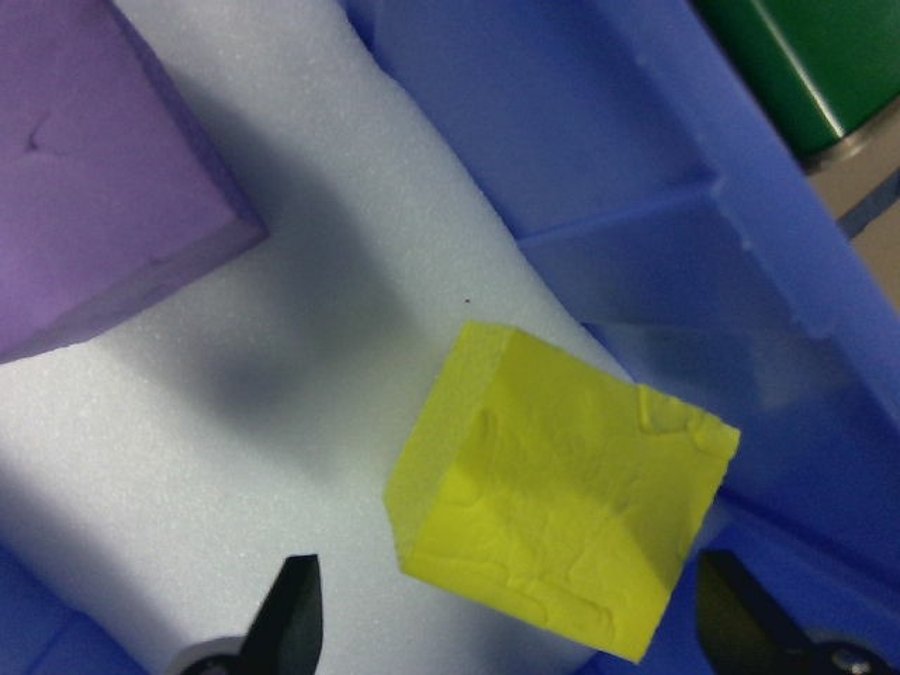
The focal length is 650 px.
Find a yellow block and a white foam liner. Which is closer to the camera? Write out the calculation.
Yellow block: at (563, 528), depth ≈ 14.5 cm
White foam liner: at (283, 423), depth ≈ 19.3 cm
Compare the depths: 14.5 < 19.3
Closer to the camera: yellow block
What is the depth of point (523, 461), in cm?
14.3
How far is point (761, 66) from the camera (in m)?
0.177
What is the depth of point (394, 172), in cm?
19.3
